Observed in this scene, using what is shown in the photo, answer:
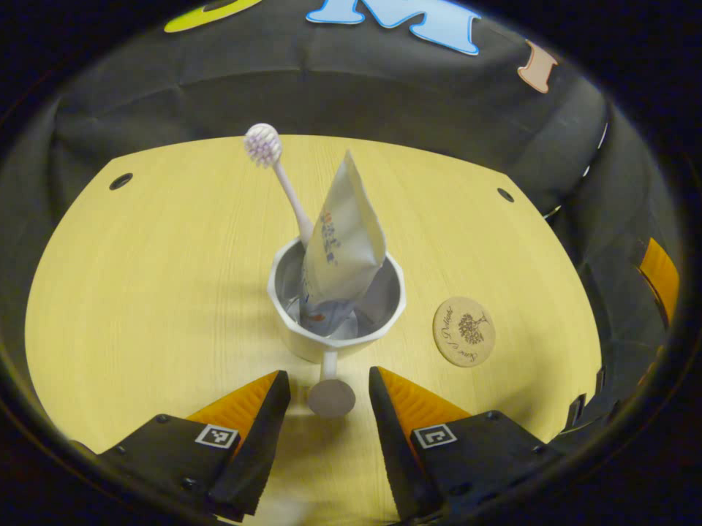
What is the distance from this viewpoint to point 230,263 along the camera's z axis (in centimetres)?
23.7

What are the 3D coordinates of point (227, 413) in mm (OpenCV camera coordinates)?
(-55, 78, 75)

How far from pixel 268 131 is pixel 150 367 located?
0.256 metres

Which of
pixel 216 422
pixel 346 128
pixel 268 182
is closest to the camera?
pixel 216 422

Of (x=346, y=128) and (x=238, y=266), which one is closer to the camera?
(x=238, y=266)

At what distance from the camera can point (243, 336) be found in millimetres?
197

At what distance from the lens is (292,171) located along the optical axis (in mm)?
358

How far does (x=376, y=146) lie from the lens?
1.608ft

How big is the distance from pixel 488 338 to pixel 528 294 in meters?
0.159

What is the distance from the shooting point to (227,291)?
0.718ft

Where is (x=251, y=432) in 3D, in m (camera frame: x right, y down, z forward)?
(-0.038, 0.077, 0.064)

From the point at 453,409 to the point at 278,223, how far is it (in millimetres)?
283

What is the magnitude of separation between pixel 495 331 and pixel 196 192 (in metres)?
0.494

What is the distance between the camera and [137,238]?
0.222m

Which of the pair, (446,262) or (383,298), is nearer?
(383,298)

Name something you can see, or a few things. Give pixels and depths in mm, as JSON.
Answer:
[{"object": "cup", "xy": [296, 332], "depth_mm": 116}]

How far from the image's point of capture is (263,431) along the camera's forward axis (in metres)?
0.068

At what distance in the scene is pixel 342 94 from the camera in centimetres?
39.3
